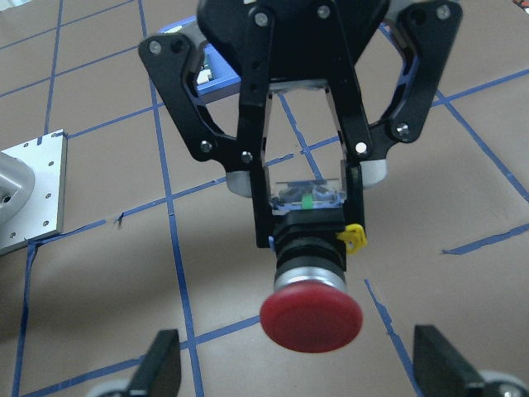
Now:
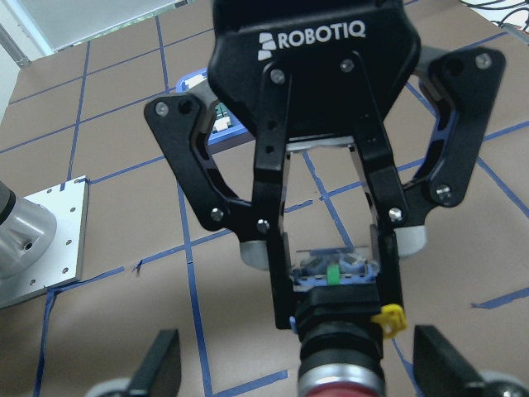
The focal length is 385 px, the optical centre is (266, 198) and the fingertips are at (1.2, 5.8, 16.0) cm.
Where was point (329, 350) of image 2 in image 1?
[300, 257]
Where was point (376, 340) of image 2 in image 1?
[340, 252]
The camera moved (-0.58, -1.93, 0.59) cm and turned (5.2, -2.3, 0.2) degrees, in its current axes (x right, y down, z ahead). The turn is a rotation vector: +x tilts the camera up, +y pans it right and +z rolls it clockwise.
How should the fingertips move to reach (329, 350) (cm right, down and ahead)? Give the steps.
Same point in image 1: (300, 257)
Lens distortion: small
With the camera's turn undone = (300, 257) rotated by (-5.2, 2.3, -0.2) degrees = (317, 294)
Disparity in y = 294 - 350 = -56 px
Pixels from centre = 294 - 198 = 96 px
Depth = (focal length * move down - pixels from centre * move ahead) / disparity = (385 * (-1.93) - 96 * 0.59) / (-56) = (-743.05 - 56.64) / (-56) = -799.69 / (-56) = 14.3 cm
Right of the camera = (x - centre x) * depth / focal length = (329 - 266) * 14.3 / 385 = 2.3 cm
Down from the camera = (y - centre y) * depth / focal length = (350 - 198) * 14.3 / 385 = 5.6 cm
From the fingertips = (right, down, depth) - fingertips = (2.3, 5.6, 14.3) - (1.2, 5.8, 16.0) = (1.1, -0.2, -1.7) cm
Between the fingers? yes
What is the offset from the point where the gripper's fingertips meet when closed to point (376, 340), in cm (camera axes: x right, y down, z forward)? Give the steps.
Same point in image 1: (340, 252)
Lens distortion: small
With the camera's turn undone = (340, 252) rotated by (-5.2, 2.3, -0.2) degrees = (358, 289)
Disparity in y = 289 - 340 = -51 px
Pixels from centre = 289 - 198 = 91 px
Depth = (focal length * move down - pixels from centre * move ahead) / disparity = (385 * (-1.93) - 91 * 0.59) / (-51) = (-743.05 - 53.69) / (-51) = -796.74 / (-51) = 15.6 cm
Right of the camera = (x - centre x) * depth / focal length = (376 - 266) * 15.6 / 385 = 4.5 cm
Down from the camera = (y - centre y) * depth / focal length = (340 - 198) * 15.6 / 385 = 5.8 cm
From the fingertips = (right, down, depth) - fingertips = (4.5, 5.8, 15.6) - (1.2, 5.8, 16.0) = (3.3, 0.0, -0.4) cm
Between the fingers? maybe
